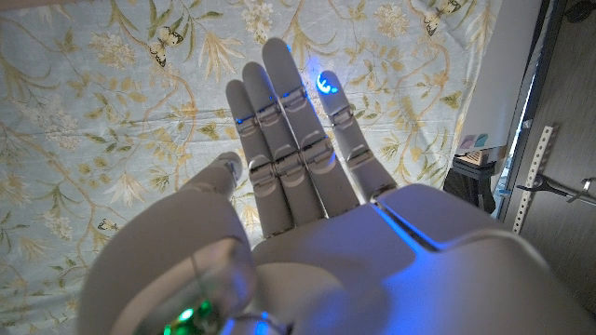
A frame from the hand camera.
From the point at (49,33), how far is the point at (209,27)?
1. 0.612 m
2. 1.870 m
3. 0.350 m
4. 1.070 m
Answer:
3
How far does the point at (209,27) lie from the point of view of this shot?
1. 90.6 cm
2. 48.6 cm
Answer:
2
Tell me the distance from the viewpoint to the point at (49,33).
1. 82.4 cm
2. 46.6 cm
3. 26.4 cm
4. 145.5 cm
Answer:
2
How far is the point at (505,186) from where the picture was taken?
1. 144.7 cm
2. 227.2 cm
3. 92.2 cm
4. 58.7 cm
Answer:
1
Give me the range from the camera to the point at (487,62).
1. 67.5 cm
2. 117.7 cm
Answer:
2
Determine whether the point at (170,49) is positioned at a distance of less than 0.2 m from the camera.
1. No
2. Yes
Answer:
1
